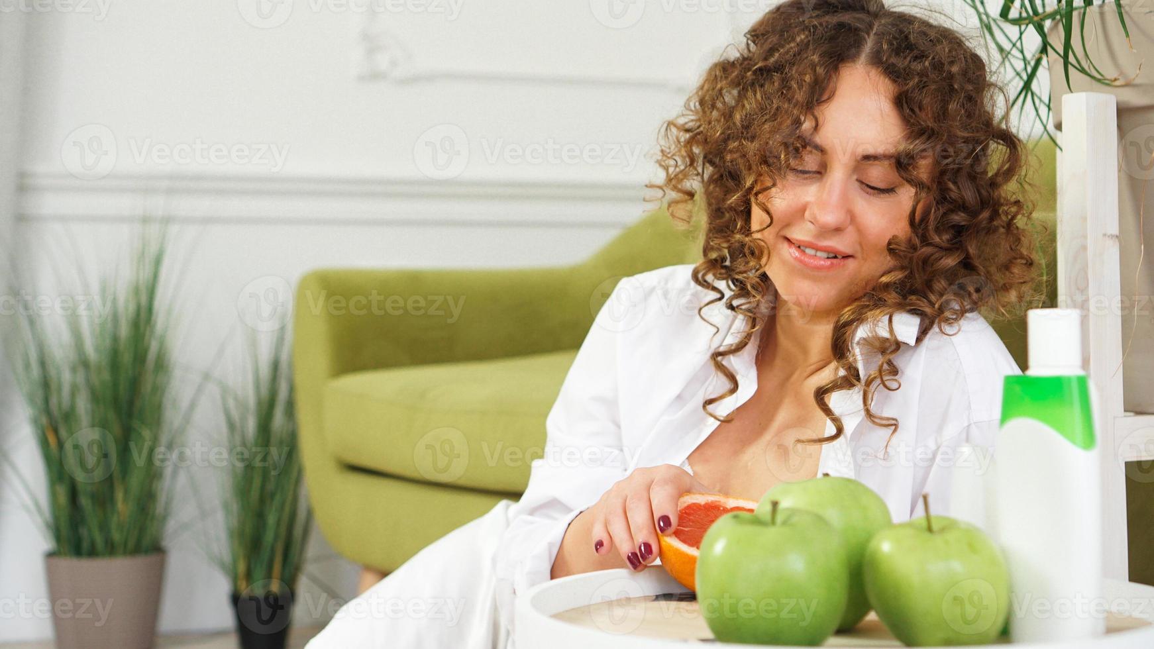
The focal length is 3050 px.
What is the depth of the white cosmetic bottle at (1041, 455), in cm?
164.2
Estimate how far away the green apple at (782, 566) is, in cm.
162.3
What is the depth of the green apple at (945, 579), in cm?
162.2
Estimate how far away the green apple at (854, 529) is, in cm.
168.1
